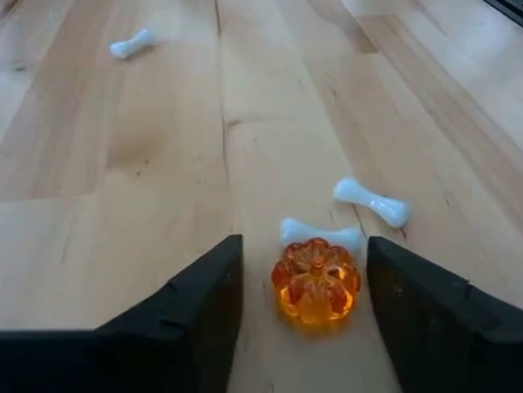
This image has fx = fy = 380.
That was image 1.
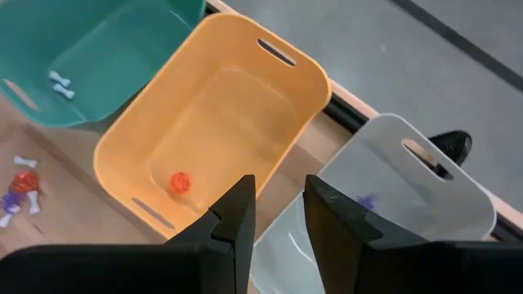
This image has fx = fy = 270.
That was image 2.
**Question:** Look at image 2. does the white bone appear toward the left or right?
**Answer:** left

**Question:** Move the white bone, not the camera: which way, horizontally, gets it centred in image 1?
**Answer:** left

